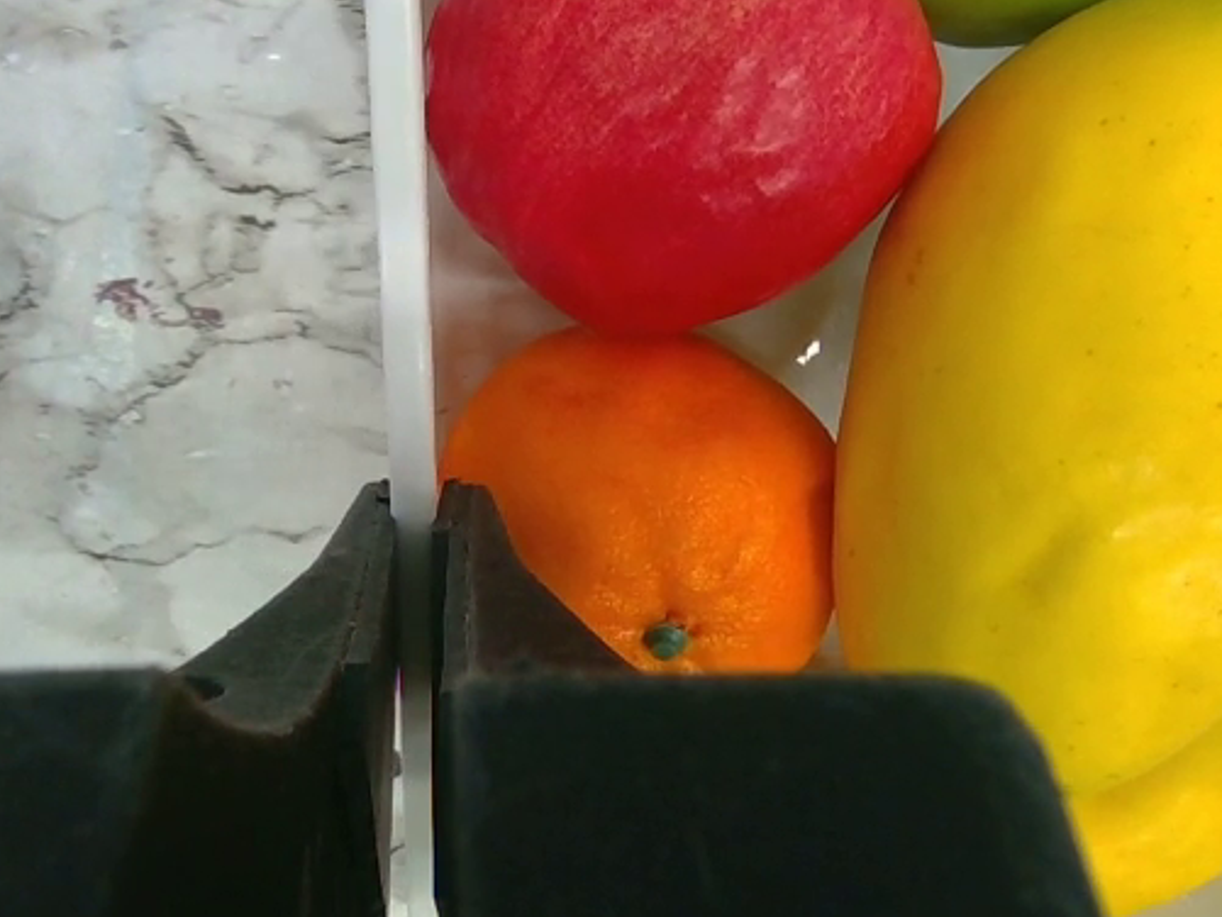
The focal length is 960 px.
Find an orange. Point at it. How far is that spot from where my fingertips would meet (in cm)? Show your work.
Where the fingertips would meet: pixel (438, 510), depth: about 14.9 cm
Orange: pixel (654, 474), depth: about 14.5 cm
Ahead = object depth - fingertip depth = 14.5 - 14.9 = -0.4 cm
Right of the fingertips: about 3.3 cm
Down from the fingertips: about -0.6 cm
Straight-line distance = sqrt(ahead^2 + right^2 + down^2) = sqrt((-0.4)^2 + 3.3^2 + (-0.6)^2) = 3.4 cm
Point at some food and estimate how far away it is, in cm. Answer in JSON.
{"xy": [681, 74], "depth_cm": 11.7}
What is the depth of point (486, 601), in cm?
9.7
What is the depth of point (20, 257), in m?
0.190
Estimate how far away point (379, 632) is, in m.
0.098
